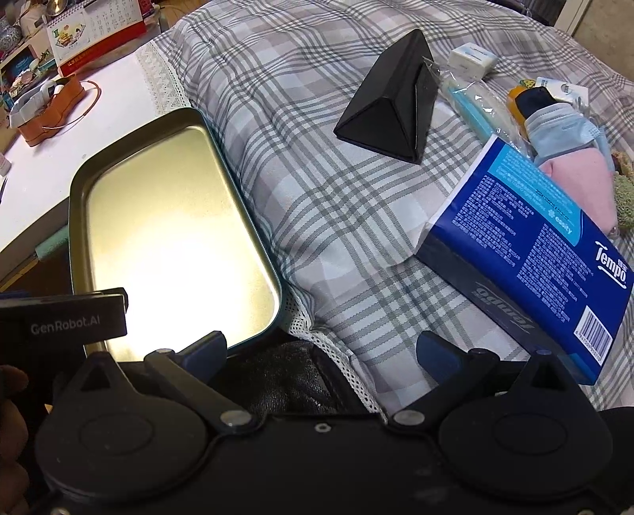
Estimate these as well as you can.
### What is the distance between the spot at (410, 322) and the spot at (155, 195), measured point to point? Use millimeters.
296 mm.

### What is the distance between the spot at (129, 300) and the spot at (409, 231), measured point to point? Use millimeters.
269 mm.

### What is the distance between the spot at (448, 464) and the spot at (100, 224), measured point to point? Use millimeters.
385 mm.

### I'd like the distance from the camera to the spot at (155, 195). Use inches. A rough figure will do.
12 in.

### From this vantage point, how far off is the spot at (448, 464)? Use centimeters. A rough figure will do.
4 cm.

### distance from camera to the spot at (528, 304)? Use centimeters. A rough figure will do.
14 cm.

